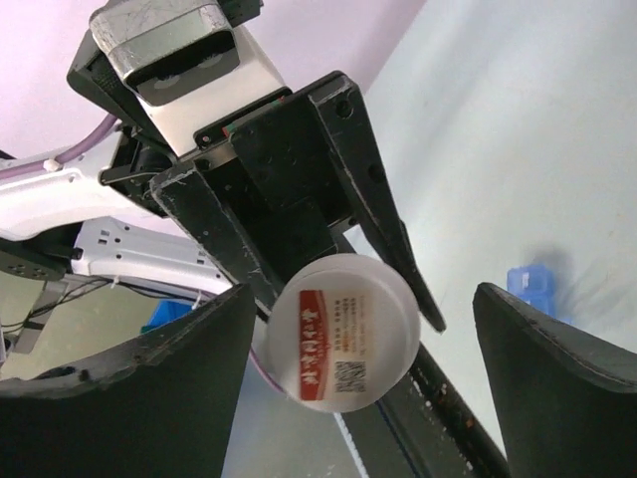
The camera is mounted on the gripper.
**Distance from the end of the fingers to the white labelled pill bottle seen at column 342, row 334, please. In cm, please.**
3.2cm.

